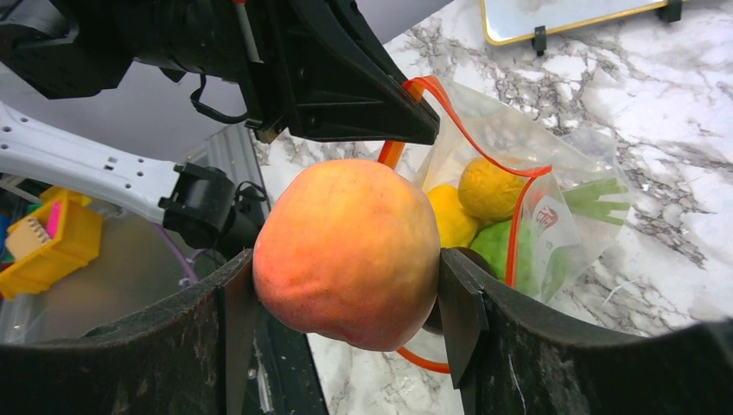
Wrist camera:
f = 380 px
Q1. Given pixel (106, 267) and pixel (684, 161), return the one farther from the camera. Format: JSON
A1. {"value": "pixel (106, 267)"}

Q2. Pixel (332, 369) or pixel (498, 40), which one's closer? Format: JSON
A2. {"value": "pixel (332, 369)"}

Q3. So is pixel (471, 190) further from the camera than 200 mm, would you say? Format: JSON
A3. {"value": true}

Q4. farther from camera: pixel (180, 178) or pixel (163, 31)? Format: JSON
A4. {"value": "pixel (180, 178)"}

